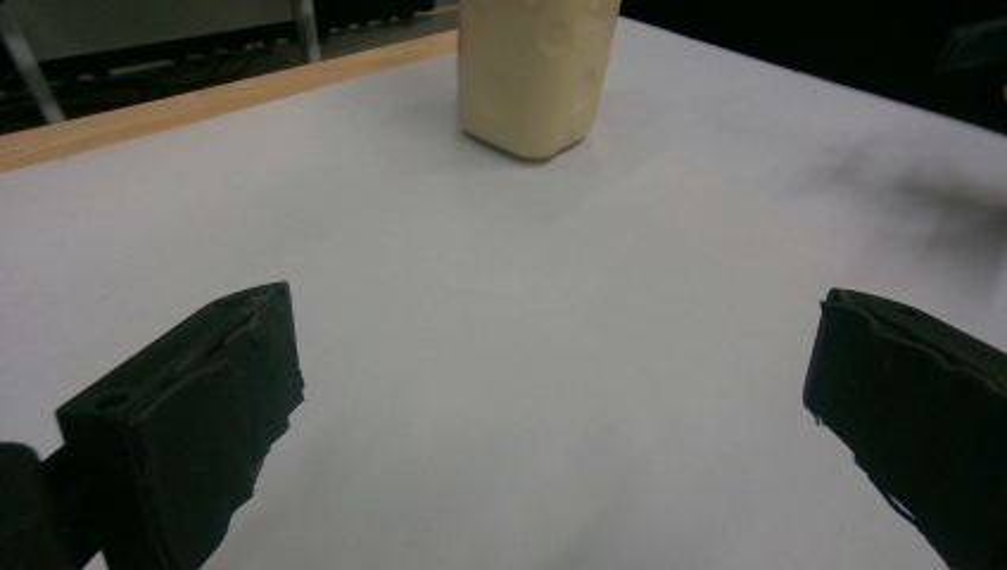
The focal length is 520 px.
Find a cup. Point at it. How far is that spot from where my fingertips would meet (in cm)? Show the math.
Where the fingertips would meet: pixel (547, 319), depth ≈ 11.4 cm
Cup: pixel (535, 72), depth ≈ 30.9 cm
Ahead = object depth − fingertip depth = 30.9 − 11.4 = 19.5 cm
Right of the fingertips ≈ 1.0 cm
Down from the fingertips ≈ -13.6 cm
Straight-line distance = √(ahead² + right² + down²) = √(19.5² + 1.0² + (-13.6)²) = 23.8 cm
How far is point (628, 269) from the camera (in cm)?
28.1
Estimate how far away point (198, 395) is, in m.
0.063
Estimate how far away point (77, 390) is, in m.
0.195
